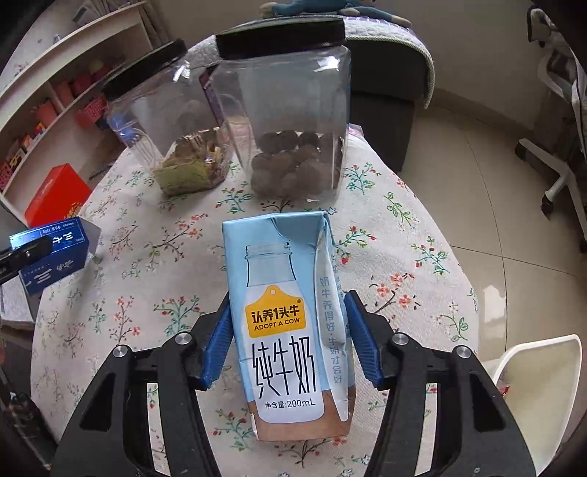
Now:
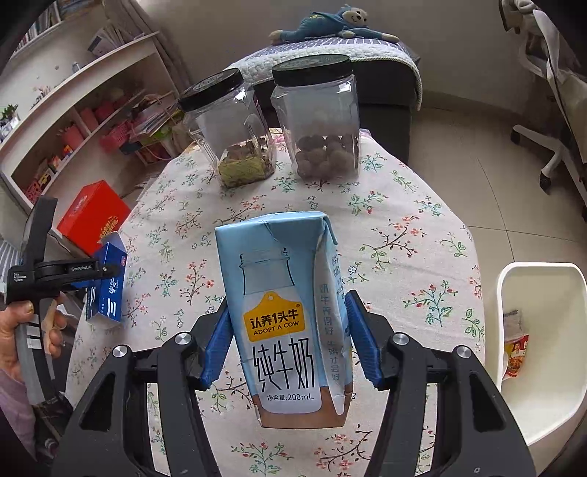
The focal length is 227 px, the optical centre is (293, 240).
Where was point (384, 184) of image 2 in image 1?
[372, 214]
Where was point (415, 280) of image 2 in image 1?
hidden
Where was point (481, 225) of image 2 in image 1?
[476, 249]
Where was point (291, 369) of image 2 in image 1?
moved
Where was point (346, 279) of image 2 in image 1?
hidden
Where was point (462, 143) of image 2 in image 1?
[463, 149]
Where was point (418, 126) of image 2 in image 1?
[417, 124]
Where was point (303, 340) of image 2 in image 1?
moved
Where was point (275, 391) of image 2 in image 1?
moved
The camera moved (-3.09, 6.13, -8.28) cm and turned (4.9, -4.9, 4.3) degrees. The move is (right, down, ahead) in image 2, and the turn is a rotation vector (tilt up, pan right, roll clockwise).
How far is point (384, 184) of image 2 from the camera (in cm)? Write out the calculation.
In image 1: (372, 214)
Lens distortion: too large to triangulate
Depth: about 27.7 cm
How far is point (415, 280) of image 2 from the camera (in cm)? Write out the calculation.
In image 1: hidden, so can't triangulate
Depth: about 19.7 cm
